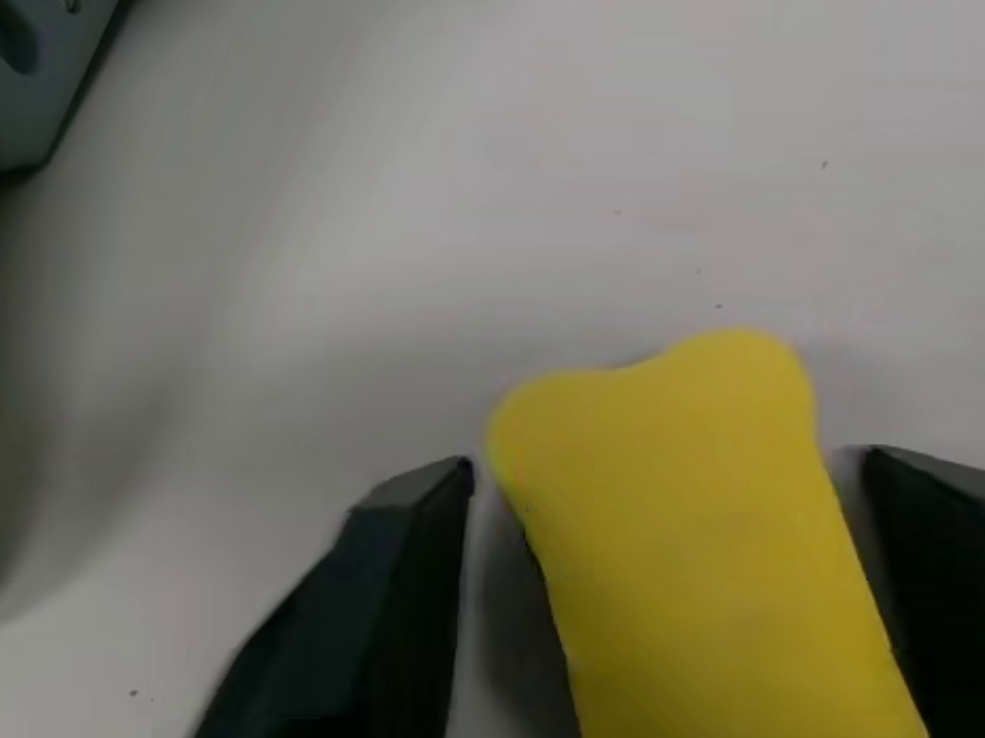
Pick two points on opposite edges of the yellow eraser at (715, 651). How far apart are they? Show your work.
Actual span ≈ 3.1 cm
Edge pixels: (572, 690), (874, 610)
Span in pixels = √((874 − 572)² + (690 − 610)²) = 312 px
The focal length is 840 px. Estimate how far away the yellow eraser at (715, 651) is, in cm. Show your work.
Depth = focal length × actual span ÷ span in pixels = 840 × 3.1 ÷ 312 = 8.3 cm
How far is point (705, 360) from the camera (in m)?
0.100
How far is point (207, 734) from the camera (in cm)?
6.1
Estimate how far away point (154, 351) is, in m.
0.127
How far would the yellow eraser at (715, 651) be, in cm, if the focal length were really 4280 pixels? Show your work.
Depth = focal length × actual span ÷ span in pixels = 4280 × 3.1 ÷ 312 = 42.5 cm
